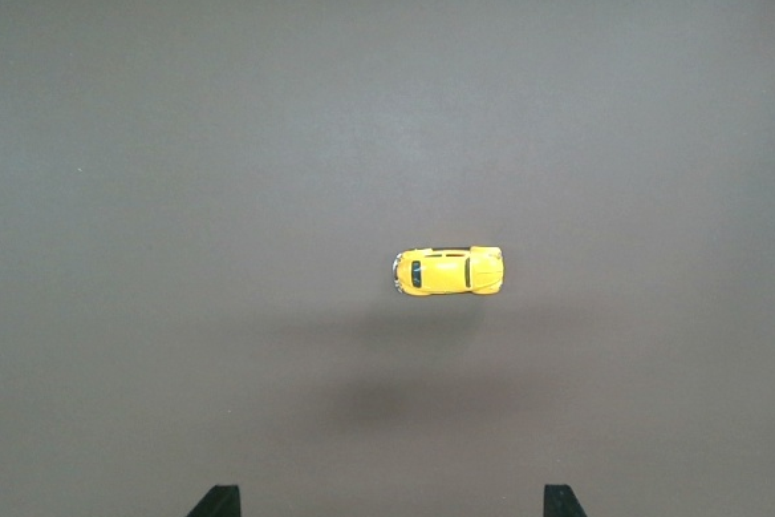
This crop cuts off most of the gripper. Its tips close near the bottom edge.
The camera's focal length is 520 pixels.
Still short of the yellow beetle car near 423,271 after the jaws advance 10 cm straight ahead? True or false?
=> True
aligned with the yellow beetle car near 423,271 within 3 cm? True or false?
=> False
